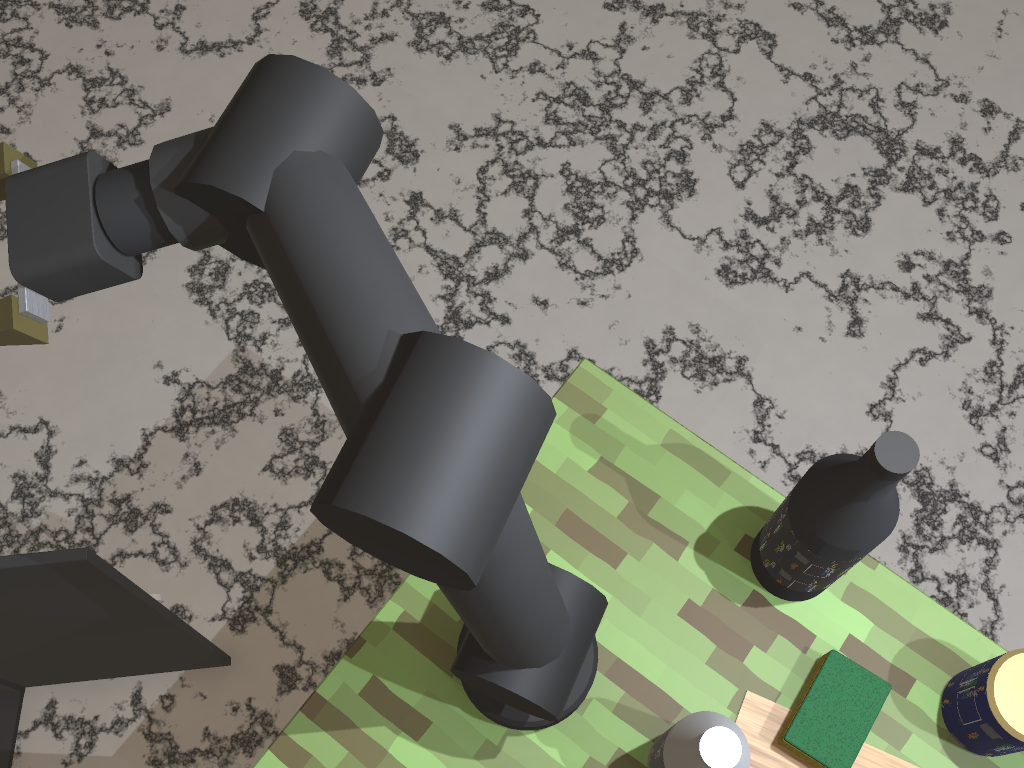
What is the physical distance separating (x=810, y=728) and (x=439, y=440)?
1.857 feet

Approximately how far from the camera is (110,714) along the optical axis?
191.1 centimetres

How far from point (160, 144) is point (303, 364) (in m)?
1.44

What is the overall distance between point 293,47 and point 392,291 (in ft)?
6.35

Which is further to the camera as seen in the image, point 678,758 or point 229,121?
point 678,758

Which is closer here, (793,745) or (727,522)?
(793,745)

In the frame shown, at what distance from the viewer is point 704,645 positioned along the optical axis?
3.383 feet

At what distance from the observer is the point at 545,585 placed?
2.479ft

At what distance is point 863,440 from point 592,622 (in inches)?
52.31

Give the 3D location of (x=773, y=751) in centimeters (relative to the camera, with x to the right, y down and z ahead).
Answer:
(22.1, 31.1, 99.6)

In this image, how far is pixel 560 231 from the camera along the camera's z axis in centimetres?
225.6

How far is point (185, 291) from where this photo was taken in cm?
219.9

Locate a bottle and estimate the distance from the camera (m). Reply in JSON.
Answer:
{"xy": [832, 518], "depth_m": 0.861}

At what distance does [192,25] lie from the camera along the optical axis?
2429 mm

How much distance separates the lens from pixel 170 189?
27.69 inches

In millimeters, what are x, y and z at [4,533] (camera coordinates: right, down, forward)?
(-872, 257, 2022)

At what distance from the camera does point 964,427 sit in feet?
6.93

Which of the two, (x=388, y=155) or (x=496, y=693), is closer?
(x=496, y=693)
